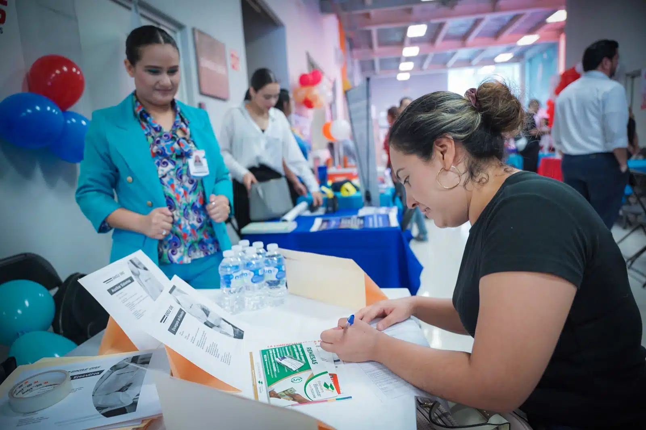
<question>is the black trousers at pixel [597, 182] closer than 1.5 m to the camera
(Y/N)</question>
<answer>N.</answer>
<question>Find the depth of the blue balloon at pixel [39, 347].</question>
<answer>129.9 cm.</answer>
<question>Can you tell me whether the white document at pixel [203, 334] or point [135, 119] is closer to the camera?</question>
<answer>The white document at pixel [203, 334].</answer>
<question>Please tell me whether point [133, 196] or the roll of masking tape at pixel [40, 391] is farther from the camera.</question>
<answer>Point [133, 196].</answer>
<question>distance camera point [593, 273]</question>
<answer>78.1 cm.</answer>
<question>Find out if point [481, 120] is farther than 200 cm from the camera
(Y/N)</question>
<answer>N.</answer>
